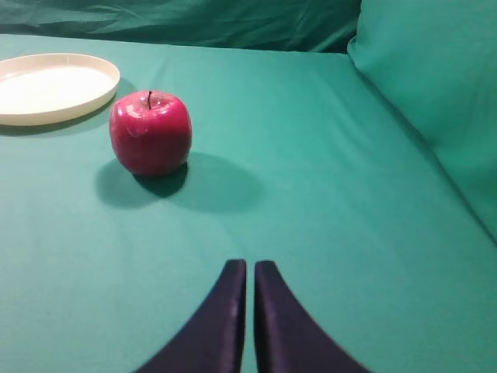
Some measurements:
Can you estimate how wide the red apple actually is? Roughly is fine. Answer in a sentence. The breadth of the red apple is about 71 mm.
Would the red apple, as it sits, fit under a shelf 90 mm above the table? Yes
